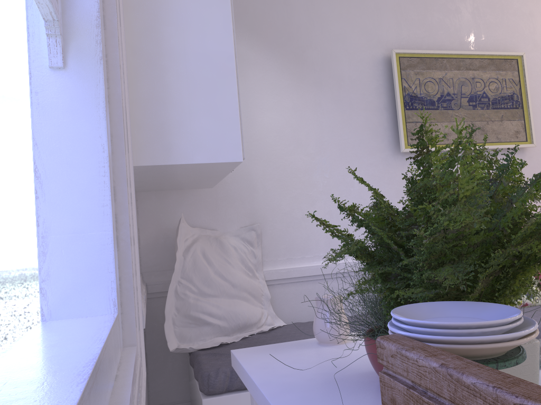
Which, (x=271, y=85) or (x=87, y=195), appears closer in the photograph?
(x=87, y=195)

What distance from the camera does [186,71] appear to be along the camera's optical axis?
162 centimetres

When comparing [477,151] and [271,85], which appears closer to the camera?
[477,151]

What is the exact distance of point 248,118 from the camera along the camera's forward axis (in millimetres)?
2639

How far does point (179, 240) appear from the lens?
2320 mm

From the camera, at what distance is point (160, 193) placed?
2.49 m

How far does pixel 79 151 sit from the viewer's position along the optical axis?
121cm

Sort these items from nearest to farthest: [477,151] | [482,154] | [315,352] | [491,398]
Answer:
[491,398] < [477,151] < [482,154] < [315,352]

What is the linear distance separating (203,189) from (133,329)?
1.31 meters

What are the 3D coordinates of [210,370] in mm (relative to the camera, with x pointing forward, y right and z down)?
(1771, -227, 638)

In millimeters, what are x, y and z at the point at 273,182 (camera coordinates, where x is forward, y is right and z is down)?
(2644, 19, -112)

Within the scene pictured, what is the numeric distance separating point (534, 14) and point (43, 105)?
3288mm

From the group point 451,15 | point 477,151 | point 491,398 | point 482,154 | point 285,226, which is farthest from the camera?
point 451,15

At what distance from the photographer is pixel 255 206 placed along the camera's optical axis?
8.55 ft

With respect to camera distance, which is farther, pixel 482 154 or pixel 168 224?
pixel 168 224

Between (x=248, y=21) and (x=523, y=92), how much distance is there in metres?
1.84

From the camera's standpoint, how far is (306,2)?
9.15 ft

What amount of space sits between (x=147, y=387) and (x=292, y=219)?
1139mm

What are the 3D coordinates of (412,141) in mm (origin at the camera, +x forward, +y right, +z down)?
(2817, 856, -367)

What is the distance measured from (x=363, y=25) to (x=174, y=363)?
2244 millimetres

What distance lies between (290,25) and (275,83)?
14.5 inches

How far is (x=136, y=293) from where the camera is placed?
1.36m

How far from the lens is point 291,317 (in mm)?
2606
